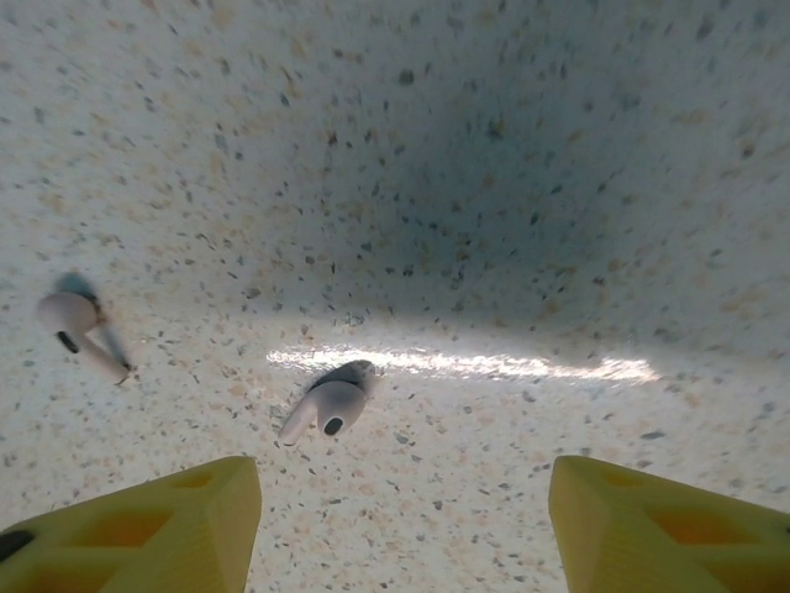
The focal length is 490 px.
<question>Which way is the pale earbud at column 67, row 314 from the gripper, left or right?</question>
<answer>left</answer>
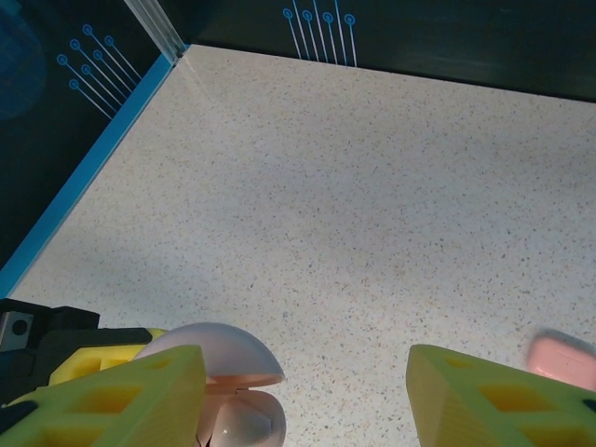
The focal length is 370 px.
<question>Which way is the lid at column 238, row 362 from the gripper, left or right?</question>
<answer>left</answer>
